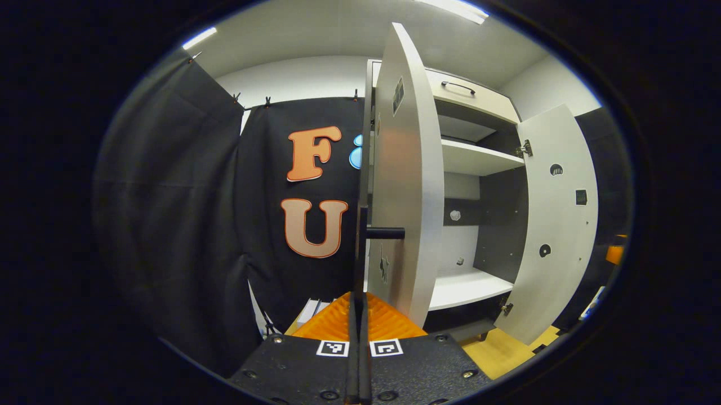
Prompt: Between the white shelves seen at <479, 160> and the point at <453, 130>, which is further from where the shot was taken?
Response: The point at <453, 130>

Prompt: Can you tell how far the point at <218, 140> is from the camera?
Response: 25.2 in

Prompt: Is the point at <281, 329> located more distant from the camera compared to the point at <492, 243>?
Response: Yes

Prompt: How far does the camera sit from the point at <292, 110>?
Response: 33.7 in

Prompt: How far is the point at <251, 256> from me, looking through this camera?
Response: 31.4 in

